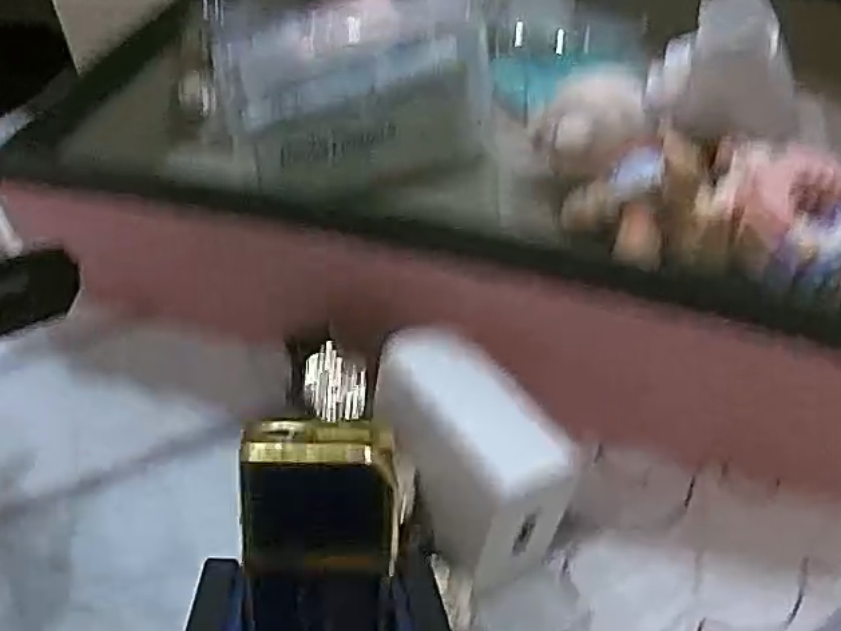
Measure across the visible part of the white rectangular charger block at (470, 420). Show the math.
Actual span: about 6.1 cm
Opposite edges: (427, 329), (538, 562)
Span in the image = sqrt((538 - 427)^2 + (562 - 329)^2) = 258 px
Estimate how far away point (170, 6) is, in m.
0.308
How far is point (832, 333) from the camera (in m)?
0.151
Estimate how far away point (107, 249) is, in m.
0.251
